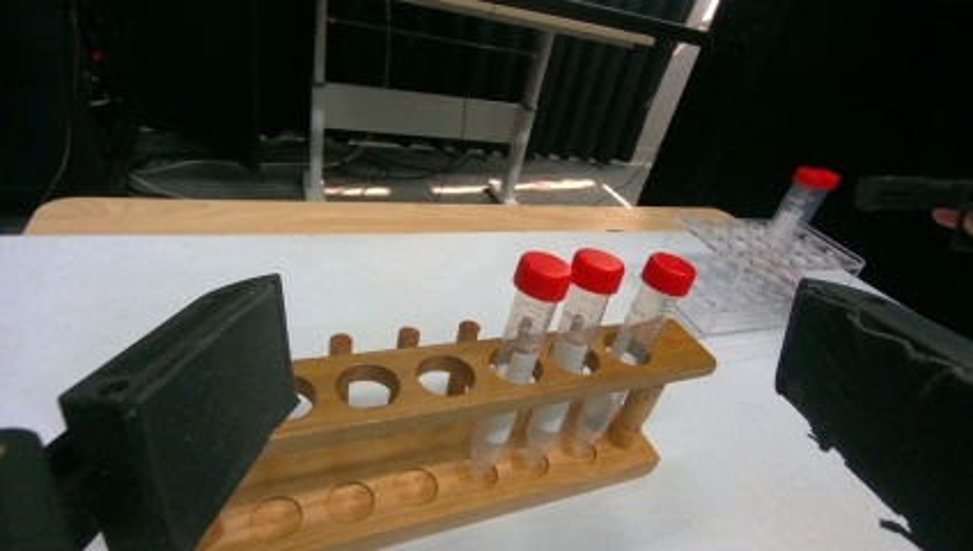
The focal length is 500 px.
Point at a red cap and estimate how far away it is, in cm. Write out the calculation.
Pixel: (666, 272)
Edge pixels: (648, 264), (692, 285)
Apparent size = sqrt((692 - 648)^2 + (285 - 264)^2) = 49 px
Actual size: about 2.0 cm
Depth = focal length * actual size / apparent size = 500 * 2.0 / 49 = 20.4 cm
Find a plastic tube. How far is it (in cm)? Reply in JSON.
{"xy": [542, 276], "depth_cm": 18.0}
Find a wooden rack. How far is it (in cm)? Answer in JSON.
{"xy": [359, 483], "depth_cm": 22.3}
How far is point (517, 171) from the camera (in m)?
1.959
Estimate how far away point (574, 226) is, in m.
0.585
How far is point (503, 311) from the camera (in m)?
0.382
